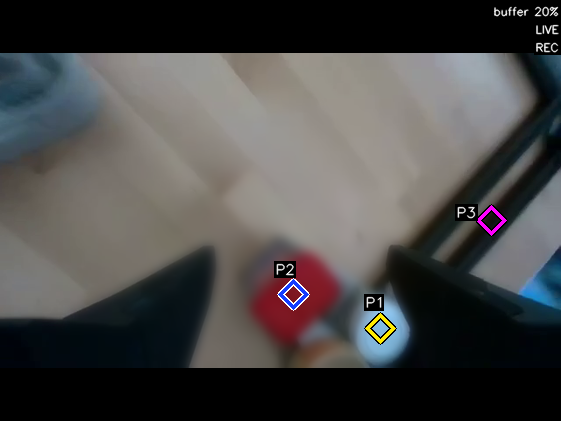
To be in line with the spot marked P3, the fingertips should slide 25 cm right.
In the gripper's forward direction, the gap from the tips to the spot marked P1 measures 8 cm.
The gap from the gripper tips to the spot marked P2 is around 12 cm.
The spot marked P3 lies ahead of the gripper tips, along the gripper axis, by 23 cm.
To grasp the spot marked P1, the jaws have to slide right.
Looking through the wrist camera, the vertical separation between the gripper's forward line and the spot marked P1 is 11 cm down.
